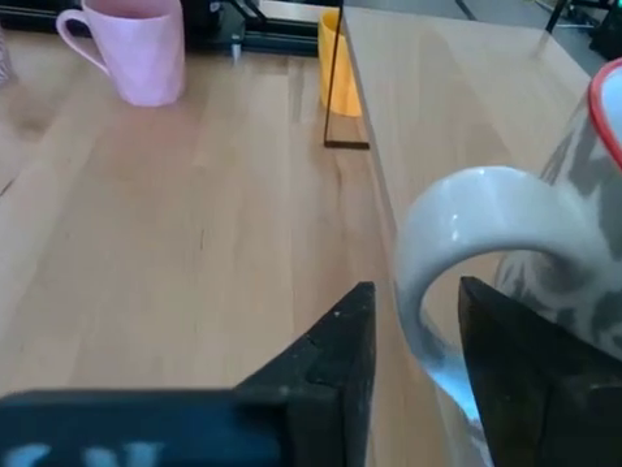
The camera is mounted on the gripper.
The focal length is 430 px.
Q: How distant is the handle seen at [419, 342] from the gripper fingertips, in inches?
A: 0.5 in away.
